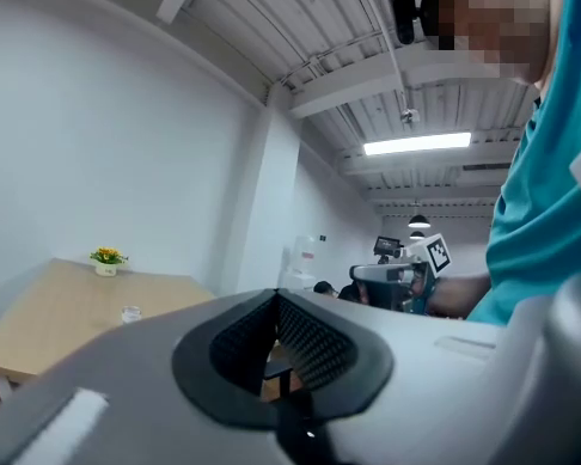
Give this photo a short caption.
Gripper's view of a white-walled room
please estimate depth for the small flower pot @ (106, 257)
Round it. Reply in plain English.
The z-distance from the camera to the small flower pot @ (106, 257) is 0.7 m.
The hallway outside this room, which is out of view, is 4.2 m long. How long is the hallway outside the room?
4.2 m
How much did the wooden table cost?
The photo can't show what the table cost, so I can't tell.
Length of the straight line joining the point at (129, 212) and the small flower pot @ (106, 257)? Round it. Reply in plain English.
The distance separating the point at (129, 212) and the small flower pot @ (106, 257) is roughly 0.4 m.
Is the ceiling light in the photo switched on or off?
Switched on
